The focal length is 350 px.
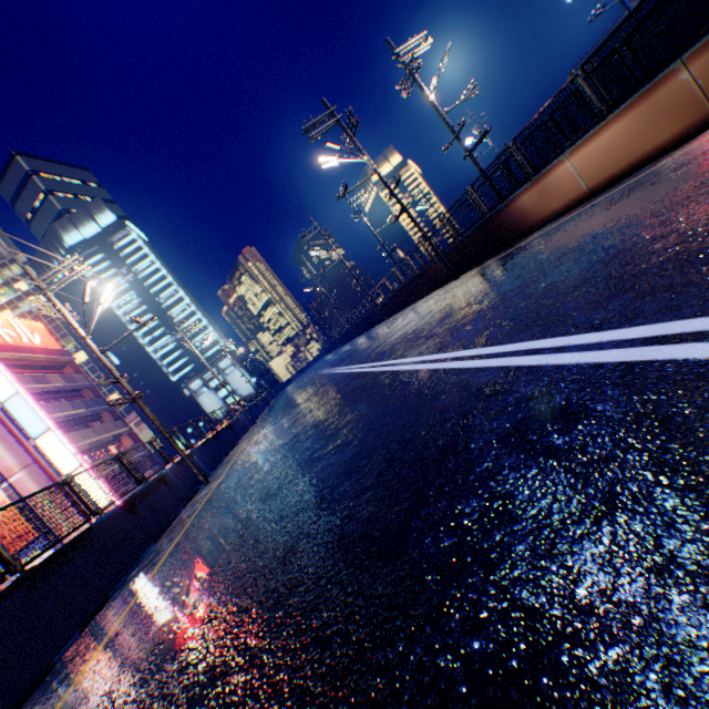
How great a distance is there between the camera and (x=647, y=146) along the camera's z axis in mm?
7578

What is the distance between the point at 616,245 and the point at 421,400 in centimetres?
302

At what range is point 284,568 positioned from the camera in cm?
287

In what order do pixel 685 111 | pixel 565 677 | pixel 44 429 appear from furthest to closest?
pixel 44 429, pixel 685 111, pixel 565 677

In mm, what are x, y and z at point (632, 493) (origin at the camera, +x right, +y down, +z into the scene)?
(1086, 544, 1388)

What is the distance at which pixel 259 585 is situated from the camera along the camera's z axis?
9.54ft

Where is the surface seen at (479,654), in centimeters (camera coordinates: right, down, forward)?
(44, 106, 126)

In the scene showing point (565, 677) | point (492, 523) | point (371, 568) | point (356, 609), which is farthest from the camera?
point (371, 568)

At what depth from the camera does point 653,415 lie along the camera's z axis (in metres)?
1.65

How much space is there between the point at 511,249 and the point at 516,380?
1010cm

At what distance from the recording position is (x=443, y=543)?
1.87 metres

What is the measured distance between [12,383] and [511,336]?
34080 millimetres

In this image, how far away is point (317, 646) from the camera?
1.84 m

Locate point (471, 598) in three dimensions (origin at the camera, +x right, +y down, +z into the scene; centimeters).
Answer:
(48, 101, 147)

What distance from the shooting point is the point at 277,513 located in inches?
167

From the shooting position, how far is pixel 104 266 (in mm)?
74312

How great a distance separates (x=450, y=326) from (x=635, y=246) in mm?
3579

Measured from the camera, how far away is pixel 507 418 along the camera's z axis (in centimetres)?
252

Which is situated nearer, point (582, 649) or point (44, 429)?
point (582, 649)

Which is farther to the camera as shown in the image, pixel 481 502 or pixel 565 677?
pixel 481 502

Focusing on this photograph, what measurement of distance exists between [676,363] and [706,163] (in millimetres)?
4900

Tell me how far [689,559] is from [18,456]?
111 ft

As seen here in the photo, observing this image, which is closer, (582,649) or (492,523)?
(582,649)
